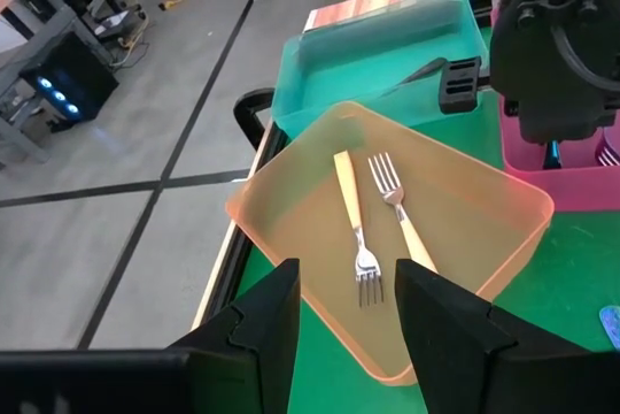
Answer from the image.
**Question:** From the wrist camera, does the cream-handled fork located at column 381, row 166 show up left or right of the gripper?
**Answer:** right

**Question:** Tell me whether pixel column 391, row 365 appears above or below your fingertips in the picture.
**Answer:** below

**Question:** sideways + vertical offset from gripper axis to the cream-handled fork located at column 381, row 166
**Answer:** 6.8 centimeters to the right and 4.3 centimeters down

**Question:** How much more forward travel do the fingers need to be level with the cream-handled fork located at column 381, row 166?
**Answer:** 32.3 centimeters

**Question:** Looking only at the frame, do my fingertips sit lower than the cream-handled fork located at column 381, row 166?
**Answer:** yes

